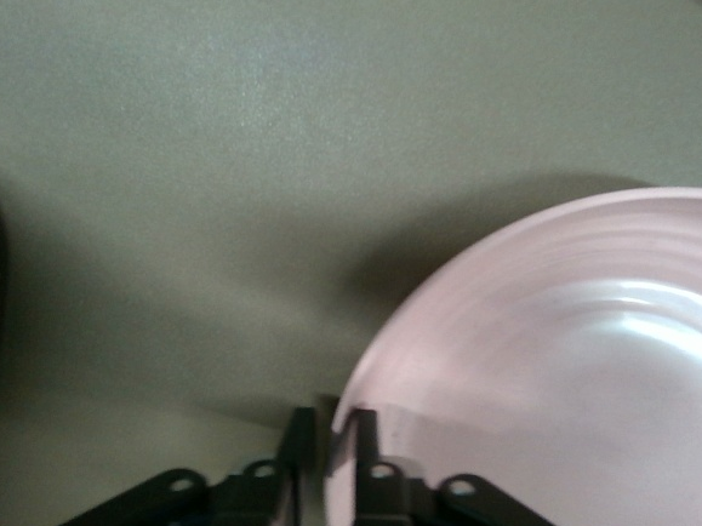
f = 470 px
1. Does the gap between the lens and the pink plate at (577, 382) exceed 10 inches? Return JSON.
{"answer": false}
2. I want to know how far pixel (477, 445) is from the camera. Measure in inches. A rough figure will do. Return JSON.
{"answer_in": 6}
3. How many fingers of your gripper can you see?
Two fingers
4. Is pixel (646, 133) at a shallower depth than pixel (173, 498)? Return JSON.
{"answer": false}
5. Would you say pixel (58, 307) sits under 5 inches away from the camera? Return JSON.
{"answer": false}
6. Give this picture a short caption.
Gripper at a pink dish's rim
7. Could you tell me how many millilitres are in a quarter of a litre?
250 millilitres
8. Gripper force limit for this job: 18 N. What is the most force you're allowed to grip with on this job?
18 N
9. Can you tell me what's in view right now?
My black gripper's two fingers are at the rim of a shiny pale pink dish on a plain grey-green surface.
